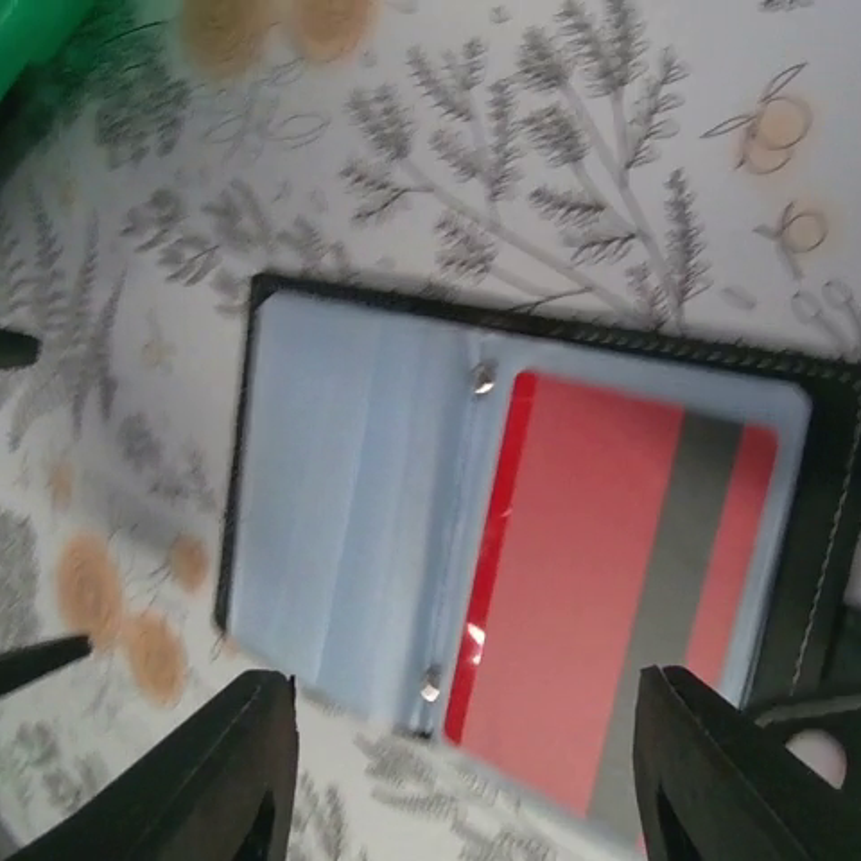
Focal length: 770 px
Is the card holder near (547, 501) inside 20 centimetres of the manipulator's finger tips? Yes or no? Yes
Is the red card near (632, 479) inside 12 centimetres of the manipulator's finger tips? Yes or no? Yes
